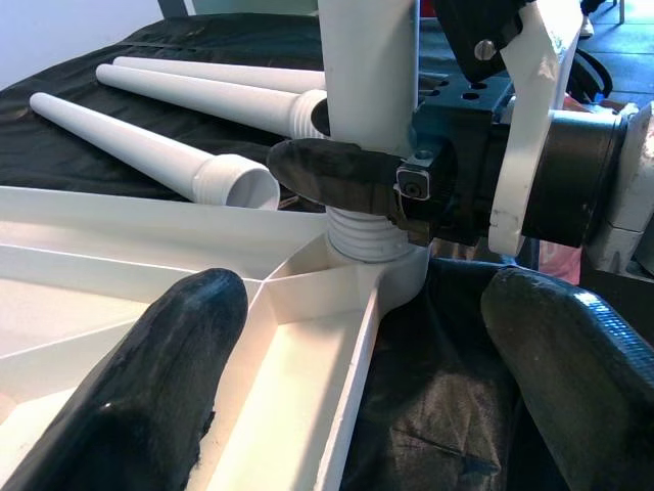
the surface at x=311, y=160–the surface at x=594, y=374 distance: 11.6 cm
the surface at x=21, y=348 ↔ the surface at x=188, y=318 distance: 17.5 cm
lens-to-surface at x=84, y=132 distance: 34.3 cm
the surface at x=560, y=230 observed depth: 13.2 cm
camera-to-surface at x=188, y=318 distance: 7.2 cm
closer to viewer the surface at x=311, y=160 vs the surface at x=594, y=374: The surface at x=594, y=374
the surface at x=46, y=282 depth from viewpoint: 22.3 cm
